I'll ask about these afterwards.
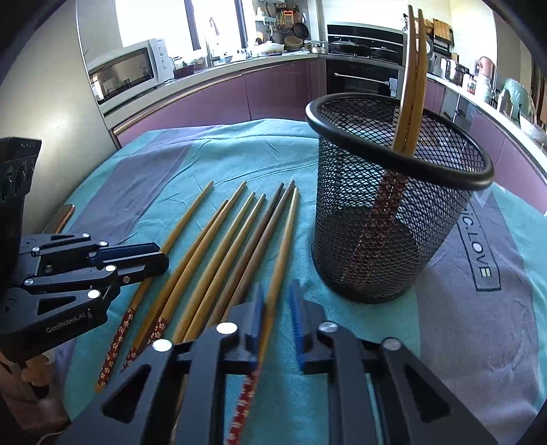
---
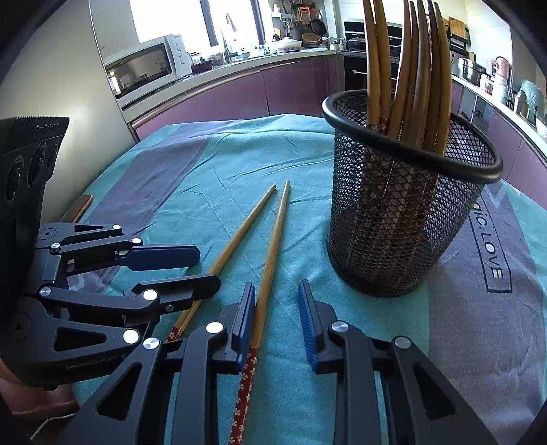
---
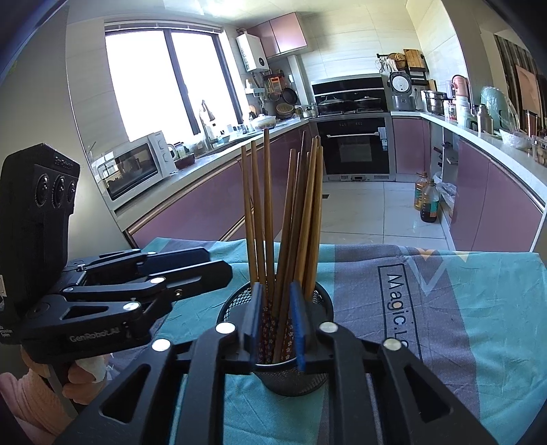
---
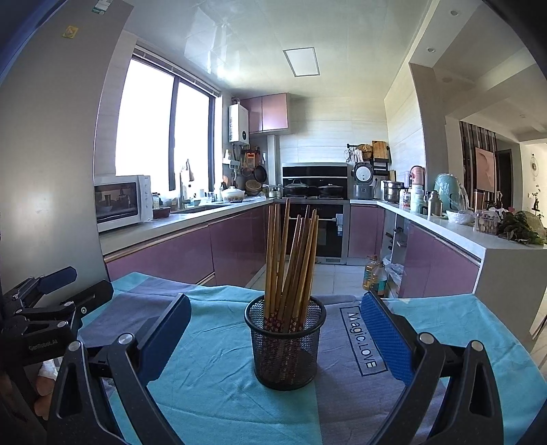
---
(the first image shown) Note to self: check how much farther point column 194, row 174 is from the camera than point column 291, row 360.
12.0 cm.
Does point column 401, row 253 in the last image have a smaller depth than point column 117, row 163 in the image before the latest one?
No.
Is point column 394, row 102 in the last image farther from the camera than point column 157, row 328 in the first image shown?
Yes.
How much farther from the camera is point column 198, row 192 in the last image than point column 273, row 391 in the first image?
187.0 cm.
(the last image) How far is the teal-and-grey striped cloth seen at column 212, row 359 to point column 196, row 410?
8.9 cm.
